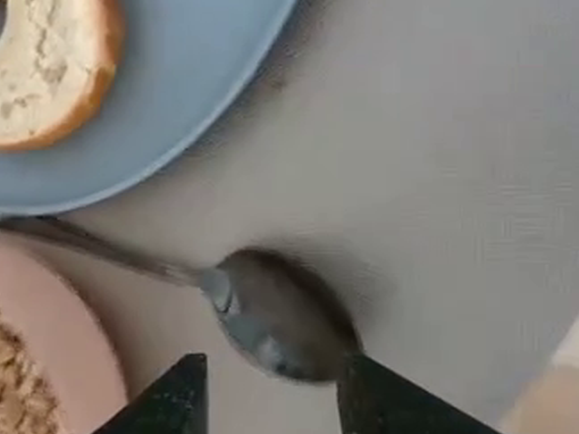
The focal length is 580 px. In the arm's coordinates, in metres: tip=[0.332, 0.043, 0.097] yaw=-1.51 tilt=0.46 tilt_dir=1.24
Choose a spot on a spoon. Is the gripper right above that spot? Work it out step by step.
Spoon: at (283, 315)
Going straight down, the gripper lands at: (375, 282)
Error right in the image: about -0.026 m
Error up in the image: about -0.010 m
Image right, in the arm's axes = (cos(yaw), sin(yaw)) = (cos(-1.51), sin(-1.51)) = (0.061, -0.998)
Image up, in the arm's axes = (-sin(yaw), cos(yaw)) = (0.998, 0.061)
Move = error right * image right + error up * image up = -0.026 * (0.061, -0.998) + (-0.010) * (0.998, 0.061) = (-0.012, 0.025) m
Target = tip + move = (0.332, 0.043) + (-0.012, 0.025) = (0.320, 0.068) m
Length of the move = sqrt((-0.012)^2 + 0.025^2) = 0.028 m
Lined up (within 0.02 m)? 0.028 >= 0.02, so no
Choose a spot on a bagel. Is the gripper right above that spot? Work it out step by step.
Bagel: at (11, 102)
Going straight down, the gripper lands at: (375, 282)
Error right in the image: about -0.129 m
Error up in the image: about 0.061 m
Image right, in the arm's axes = (cos(yaw), sin(yaw)) = (cos(-1.51), sin(-1.51)) = (0.061, -0.998)
Image up, in the arm's axes = (-sin(yaw), cos(yaw)) = (0.998, 0.061)
Move = error right * image right + error up * image up = -0.129 * (0.061, -0.998) + 0.061 * (0.998, 0.061) = (0.053, 0.132) m
Target = tip + move = (0.332, 0.043) + (0.053, 0.132) = (0.385, 0.175) m
Length of the move = sqrt(0.053^2 + 0.132^2) = 0.142 m
Lined up (within 0.02 m)? 0.142 >= 0.02, so no
